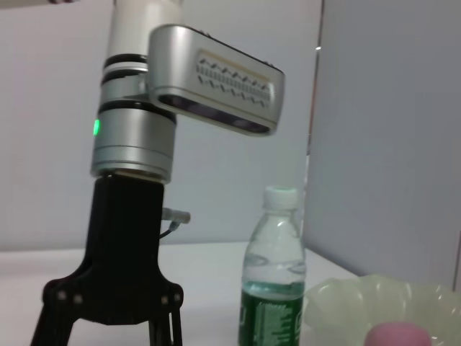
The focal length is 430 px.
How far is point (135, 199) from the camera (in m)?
0.302
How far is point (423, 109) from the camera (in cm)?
62.2
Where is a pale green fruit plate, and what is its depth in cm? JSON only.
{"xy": [360, 298], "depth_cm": 52.7}
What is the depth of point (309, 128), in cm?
91.3
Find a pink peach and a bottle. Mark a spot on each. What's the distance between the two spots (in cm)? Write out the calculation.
Pink peach: at (397, 335), depth ≈ 41.3 cm
Bottle: at (274, 274), depth ≈ 38.8 cm
Difference in the image plane ≈ 13.4 cm
Depth difference = 41.3 - 38.8 = 2.5 cm
Total distance = √(difference in the image plane² + depth difference²) = √(13.4² + 2.5²) = 13.6 cm
